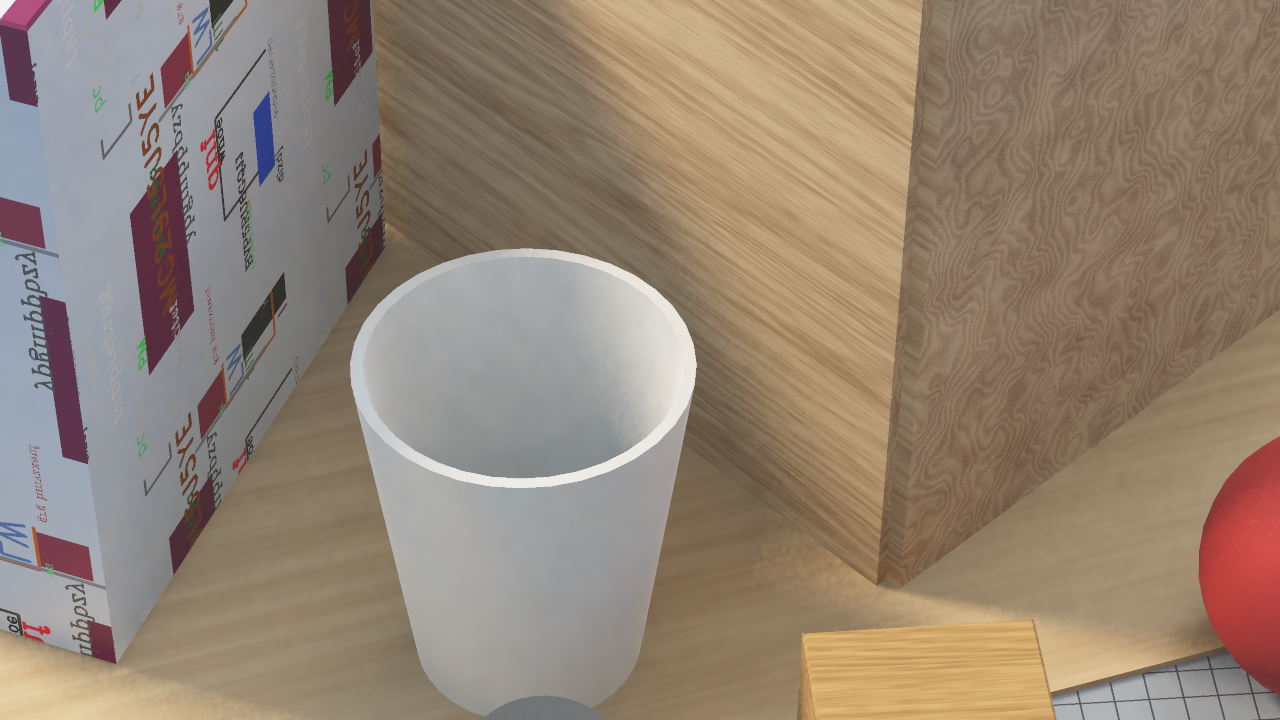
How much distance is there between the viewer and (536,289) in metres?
0.861

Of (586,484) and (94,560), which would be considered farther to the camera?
(94,560)

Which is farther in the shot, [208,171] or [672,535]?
[672,535]

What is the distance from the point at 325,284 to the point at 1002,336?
194mm

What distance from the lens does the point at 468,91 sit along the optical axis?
939 mm

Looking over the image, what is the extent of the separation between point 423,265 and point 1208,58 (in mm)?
238

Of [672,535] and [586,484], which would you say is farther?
[672,535]

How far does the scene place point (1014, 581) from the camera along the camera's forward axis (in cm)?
91.0

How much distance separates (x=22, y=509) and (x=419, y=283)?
11.1 cm

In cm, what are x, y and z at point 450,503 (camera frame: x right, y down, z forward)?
(-4.3, 3.3, 81.0)

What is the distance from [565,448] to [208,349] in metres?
0.093

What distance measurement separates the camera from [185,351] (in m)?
0.877

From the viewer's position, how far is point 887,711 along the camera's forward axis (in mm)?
804

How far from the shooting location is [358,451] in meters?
0.942

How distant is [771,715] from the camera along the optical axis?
34.51 inches

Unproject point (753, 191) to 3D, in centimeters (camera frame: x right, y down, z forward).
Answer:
(2.8, -4.1, 86.3)

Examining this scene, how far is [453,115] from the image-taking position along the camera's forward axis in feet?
3.120
